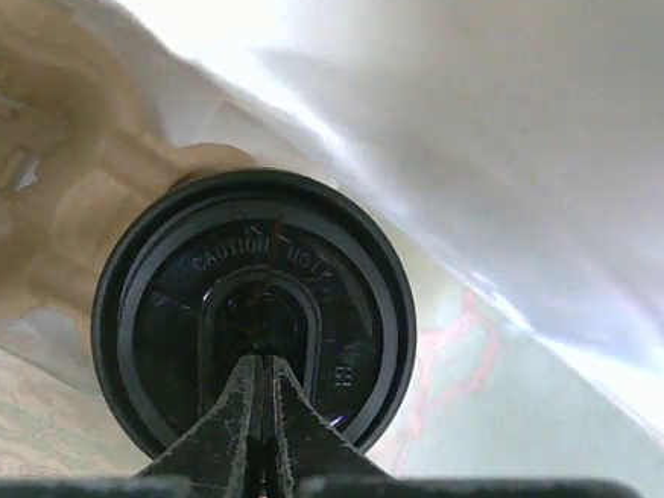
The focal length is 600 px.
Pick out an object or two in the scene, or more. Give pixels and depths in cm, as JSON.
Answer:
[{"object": "black lid", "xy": [351, 299], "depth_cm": 17.3}]

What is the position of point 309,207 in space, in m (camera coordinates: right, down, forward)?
(-0.007, -0.012, 0.168)

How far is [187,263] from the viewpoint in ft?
0.544

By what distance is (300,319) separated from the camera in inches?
6.66

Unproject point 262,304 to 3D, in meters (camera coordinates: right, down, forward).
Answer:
(-0.020, 0.016, 0.169)

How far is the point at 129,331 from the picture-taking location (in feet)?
0.537

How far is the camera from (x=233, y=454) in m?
0.082

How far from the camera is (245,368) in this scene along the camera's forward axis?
0.424 feet

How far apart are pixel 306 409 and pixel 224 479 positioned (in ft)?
0.104

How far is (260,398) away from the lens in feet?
0.362

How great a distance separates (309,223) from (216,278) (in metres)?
0.031

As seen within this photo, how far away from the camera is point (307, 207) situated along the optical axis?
0.168 meters

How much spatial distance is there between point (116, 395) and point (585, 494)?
0.151 metres

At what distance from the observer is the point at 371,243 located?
174 millimetres
